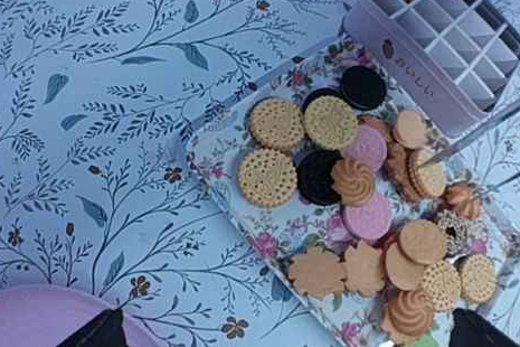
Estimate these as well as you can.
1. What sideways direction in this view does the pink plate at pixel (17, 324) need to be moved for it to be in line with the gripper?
Right
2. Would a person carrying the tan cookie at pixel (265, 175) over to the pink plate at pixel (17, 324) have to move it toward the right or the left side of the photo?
Left
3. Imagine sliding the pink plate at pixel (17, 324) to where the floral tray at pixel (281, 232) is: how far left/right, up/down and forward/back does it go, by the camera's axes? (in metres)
0.185 meters to the right / 0.057 meters up / 0.091 meters forward
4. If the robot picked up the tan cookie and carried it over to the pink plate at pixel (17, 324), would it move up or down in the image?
Down
